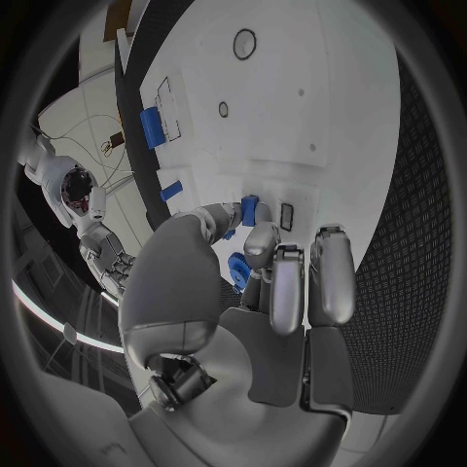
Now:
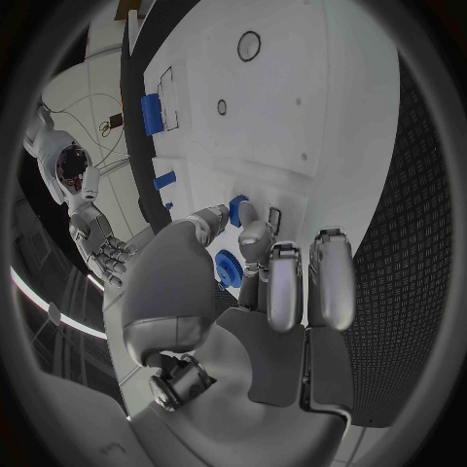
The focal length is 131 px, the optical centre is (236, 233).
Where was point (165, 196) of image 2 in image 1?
[173, 206]
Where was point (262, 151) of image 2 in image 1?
[268, 148]
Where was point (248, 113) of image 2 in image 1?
[251, 111]
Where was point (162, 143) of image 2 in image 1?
[166, 154]
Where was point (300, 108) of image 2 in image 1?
[303, 99]
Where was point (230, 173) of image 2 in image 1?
[237, 175]
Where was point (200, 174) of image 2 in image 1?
[207, 180]
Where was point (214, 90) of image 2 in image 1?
[214, 94]
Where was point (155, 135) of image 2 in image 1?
[157, 148]
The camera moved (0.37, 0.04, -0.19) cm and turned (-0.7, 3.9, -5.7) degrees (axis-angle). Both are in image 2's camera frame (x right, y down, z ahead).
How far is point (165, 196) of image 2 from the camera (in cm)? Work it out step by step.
Match in image 1: (173, 206)
Lens distortion: too large to triangulate
Estimated depth ≈ 26.9 cm
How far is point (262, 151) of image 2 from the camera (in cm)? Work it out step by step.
Match in image 1: (268, 148)
Lens distortion: too large to triangulate
Estimated depth ≈ 9.8 cm
